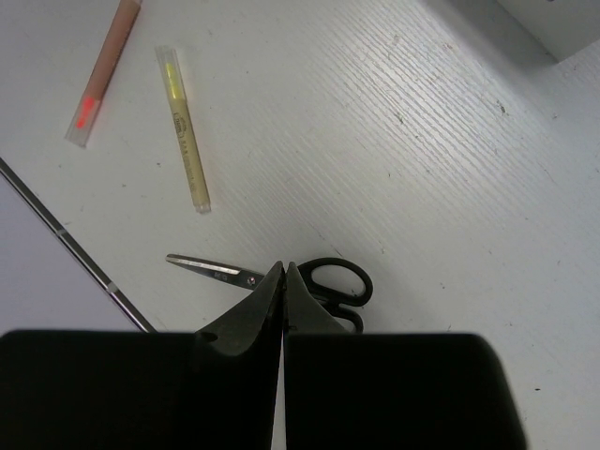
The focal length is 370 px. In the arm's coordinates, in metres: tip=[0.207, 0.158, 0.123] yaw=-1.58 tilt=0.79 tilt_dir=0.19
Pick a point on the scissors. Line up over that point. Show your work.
Scissors: pixel (332, 299)
Spot straight below the gripper: (323, 236)
Gap right in the picture ≈ 0.007 m
Gap up in the picture ≈ -0.045 m
Picture right, in the arm's axes = (cos(yaw), sin(yaw)) = (cos(-1.58), sin(-1.58)) = (-0.009, -1.000)
Picture up, in the arm's axes = (-sin(yaw), cos(yaw)) = (1.000, -0.009)
Move = gap right × picture right + gap up × picture up = 0.007 × (-0.009, -1.000) + (-0.045) × (1.000, -0.009) = (-0.045, -0.007) m
Target = tip + move = (0.207, 0.158) + (-0.045, -0.007) = (0.162, 0.151) m
Distance to move = √((-0.045)² + (-0.007)²) = 0.046 m
Lined up already (within 0.02 m)? 0.046 ≥ 0.02, so no
